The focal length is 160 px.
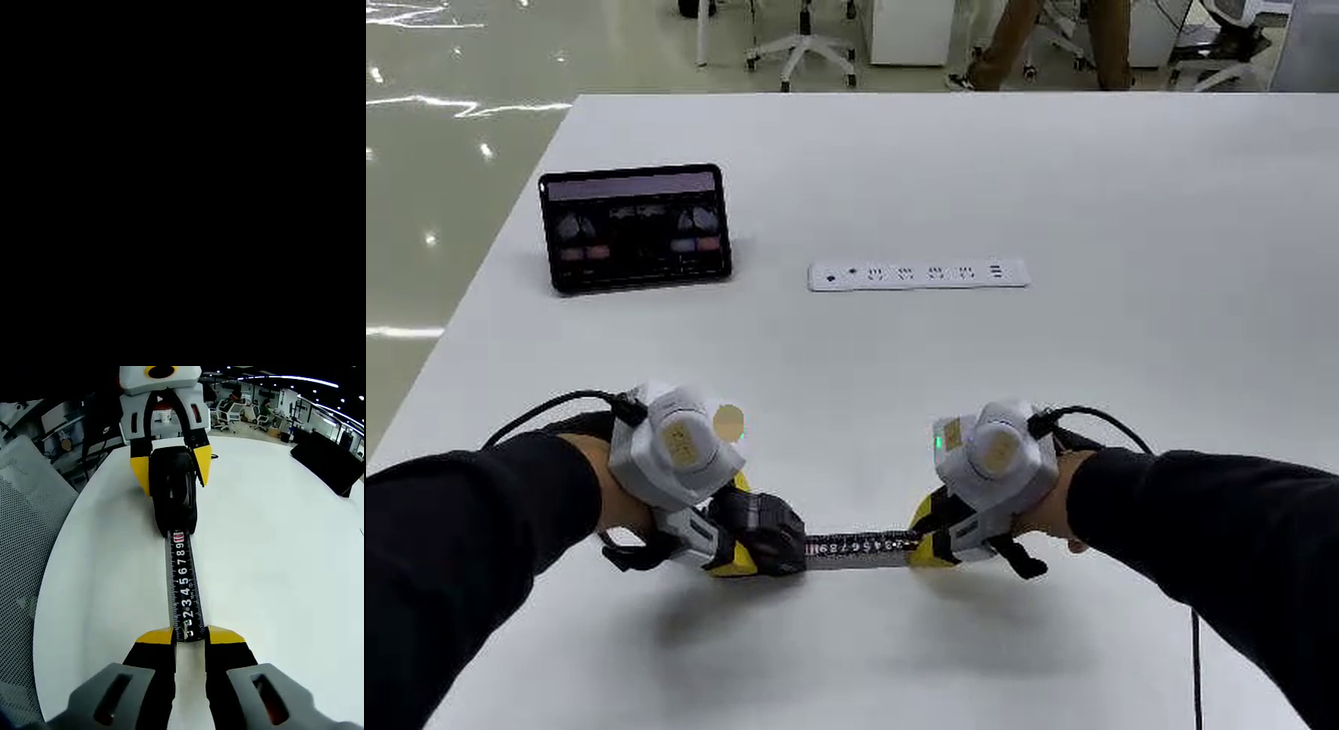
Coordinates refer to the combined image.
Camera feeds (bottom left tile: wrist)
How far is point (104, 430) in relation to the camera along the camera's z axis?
2.360 feet

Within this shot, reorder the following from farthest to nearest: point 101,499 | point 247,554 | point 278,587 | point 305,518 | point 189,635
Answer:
point 101,499
point 305,518
point 247,554
point 278,587
point 189,635

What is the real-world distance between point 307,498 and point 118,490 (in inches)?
13.92

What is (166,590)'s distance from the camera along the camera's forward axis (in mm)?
147

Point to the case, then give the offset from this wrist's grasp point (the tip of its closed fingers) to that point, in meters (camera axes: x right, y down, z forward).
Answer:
(174,488), offset (-0.014, -0.123, 0.024)

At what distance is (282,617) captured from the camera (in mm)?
121

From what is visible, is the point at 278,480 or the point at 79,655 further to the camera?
the point at 278,480

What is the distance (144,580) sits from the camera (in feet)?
0.504

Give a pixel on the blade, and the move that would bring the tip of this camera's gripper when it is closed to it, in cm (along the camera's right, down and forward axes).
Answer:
[184, 586], offset (-0.5, -3.3, 0.7)

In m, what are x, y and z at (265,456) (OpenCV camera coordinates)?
(0.226, -0.253, 0.343)

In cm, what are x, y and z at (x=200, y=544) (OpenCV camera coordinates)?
(2.0, -0.5, 17.7)

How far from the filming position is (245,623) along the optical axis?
12.3 centimetres

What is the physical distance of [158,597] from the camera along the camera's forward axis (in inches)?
5.63

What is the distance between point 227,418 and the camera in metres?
2.600

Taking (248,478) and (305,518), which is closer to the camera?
(305,518)

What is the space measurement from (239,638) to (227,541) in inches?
4.47

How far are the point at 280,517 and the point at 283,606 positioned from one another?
5.19 inches

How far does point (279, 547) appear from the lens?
0.549 ft

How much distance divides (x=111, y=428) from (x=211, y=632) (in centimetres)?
110.6
